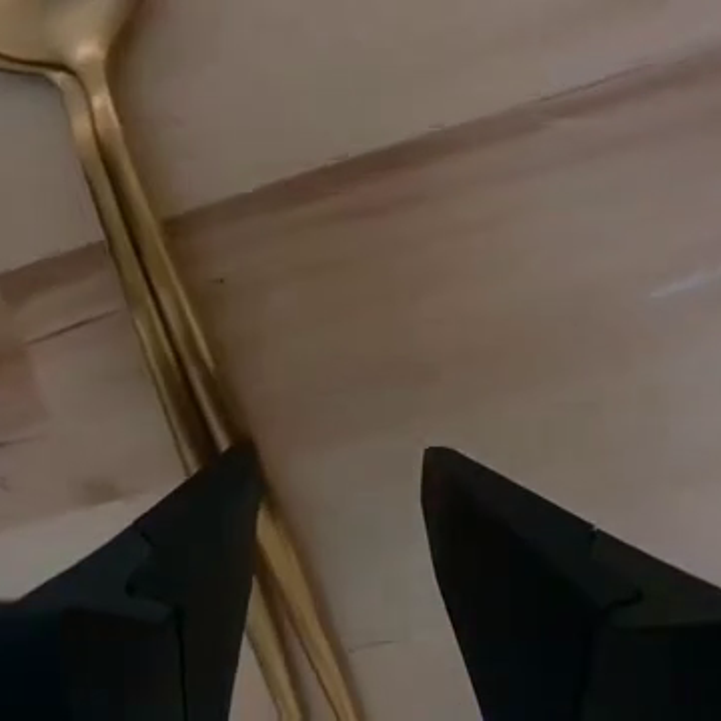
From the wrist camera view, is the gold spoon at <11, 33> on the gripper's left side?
yes
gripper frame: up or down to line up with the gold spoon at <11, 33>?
up
